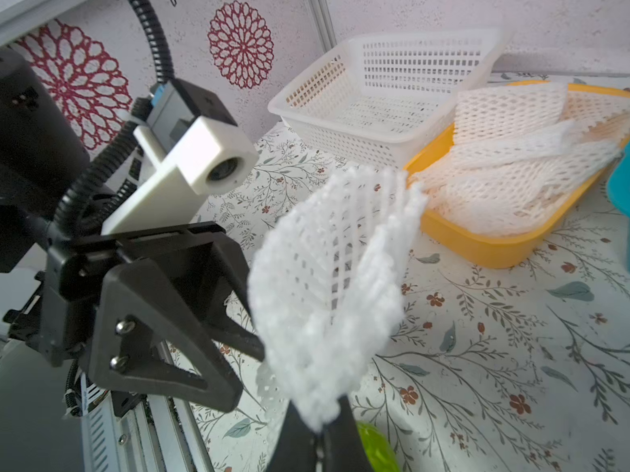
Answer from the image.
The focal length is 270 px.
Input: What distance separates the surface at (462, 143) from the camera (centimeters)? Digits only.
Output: 33.1
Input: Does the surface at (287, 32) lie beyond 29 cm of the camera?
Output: yep
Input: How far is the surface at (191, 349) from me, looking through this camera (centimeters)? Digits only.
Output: 12.2
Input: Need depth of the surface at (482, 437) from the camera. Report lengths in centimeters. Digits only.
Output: 22.5
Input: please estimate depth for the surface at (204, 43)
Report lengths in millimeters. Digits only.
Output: 613
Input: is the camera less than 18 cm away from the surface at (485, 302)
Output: nope
